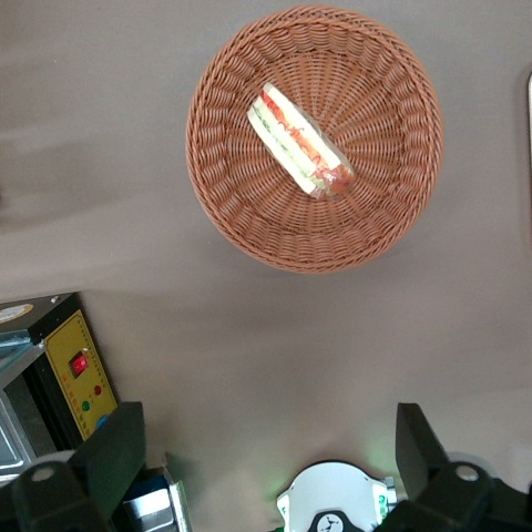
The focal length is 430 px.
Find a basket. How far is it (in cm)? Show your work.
Location: (333, 60)
Endpoints: (187, 139), (441, 139)
Apparent span = 441 - 187 = 254 px
Real span: about 28.7 cm
Depth = focal length * real span / apparent span = 430 * 28.7 / 254 = 48.6 cm
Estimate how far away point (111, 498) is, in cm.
12.3
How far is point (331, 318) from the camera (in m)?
0.623
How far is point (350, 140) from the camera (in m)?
0.523
